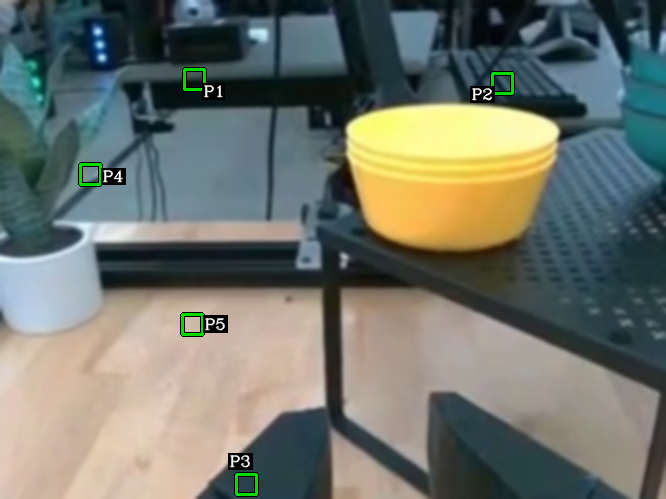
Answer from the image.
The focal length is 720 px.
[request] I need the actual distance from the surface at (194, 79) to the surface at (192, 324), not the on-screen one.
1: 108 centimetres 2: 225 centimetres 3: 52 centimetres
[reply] 3: 52 centimetres
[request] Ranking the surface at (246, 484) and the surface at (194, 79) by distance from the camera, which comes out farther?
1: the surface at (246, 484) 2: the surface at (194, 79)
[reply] 2: the surface at (194, 79)
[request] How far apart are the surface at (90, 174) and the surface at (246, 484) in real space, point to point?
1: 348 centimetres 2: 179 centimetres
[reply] 1: 348 centimetres
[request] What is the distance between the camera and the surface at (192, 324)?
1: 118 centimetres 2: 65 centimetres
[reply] 2: 65 centimetres
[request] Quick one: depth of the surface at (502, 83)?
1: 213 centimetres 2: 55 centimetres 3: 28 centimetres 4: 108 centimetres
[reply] 4: 108 centimetres
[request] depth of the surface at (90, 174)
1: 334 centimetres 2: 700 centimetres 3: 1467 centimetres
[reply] 1: 334 centimetres
